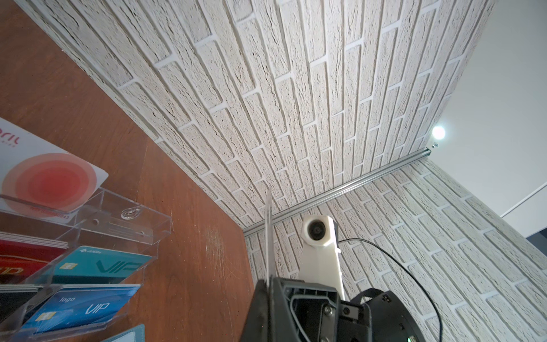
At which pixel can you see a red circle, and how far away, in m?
(50, 180), 0.158 m

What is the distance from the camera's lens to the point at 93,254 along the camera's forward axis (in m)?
0.192

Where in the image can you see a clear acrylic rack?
(124, 219)

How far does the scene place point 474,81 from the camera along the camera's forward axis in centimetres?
61.6

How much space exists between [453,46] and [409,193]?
519mm

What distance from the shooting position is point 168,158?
53.5 centimetres

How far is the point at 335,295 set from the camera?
0.178 metres

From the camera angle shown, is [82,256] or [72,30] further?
[72,30]

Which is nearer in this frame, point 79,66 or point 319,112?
point 79,66

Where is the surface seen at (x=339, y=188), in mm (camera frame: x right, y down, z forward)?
(344, 46, 928)

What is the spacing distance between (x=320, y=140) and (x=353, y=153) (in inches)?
7.54

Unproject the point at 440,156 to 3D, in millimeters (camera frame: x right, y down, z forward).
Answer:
(751, -89, 836)

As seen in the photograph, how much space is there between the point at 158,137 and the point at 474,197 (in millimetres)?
1146

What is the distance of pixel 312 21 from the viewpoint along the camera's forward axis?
41.8 centimetres

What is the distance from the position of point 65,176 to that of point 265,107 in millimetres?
446

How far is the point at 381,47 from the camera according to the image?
1.626ft

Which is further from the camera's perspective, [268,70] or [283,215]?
[283,215]

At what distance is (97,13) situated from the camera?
32.7 cm

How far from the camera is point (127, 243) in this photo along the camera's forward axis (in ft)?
0.771
